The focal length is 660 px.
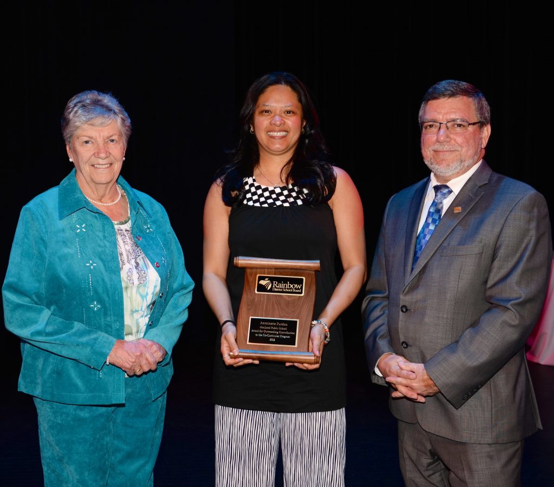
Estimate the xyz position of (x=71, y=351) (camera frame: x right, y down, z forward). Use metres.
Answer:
(-0.70, 0.37, 2.25)

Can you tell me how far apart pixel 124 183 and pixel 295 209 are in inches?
27.1

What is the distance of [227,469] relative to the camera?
2.41 meters

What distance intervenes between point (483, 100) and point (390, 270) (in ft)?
2.23

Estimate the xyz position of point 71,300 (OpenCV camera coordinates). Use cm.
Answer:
(-71, 20, 229)

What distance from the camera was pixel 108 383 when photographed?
2289mm

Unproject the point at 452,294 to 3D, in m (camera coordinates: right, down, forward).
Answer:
(0.58, 0.17, 2.19)

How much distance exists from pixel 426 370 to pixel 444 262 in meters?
0.36

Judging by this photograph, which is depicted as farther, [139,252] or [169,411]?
[169,411]

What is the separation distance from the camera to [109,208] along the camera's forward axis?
8.19ft

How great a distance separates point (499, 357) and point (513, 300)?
193mm

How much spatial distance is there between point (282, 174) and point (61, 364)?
106cm

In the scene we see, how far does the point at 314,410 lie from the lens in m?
2.38

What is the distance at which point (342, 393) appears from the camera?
2432mm

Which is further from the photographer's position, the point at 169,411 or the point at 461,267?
the point at 169,411

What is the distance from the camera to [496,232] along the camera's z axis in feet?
7.01

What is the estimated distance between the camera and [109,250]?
236cm

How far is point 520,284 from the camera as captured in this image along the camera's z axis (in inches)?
82.7

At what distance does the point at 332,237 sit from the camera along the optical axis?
2484 millimetres

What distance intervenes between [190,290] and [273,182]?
543 mm
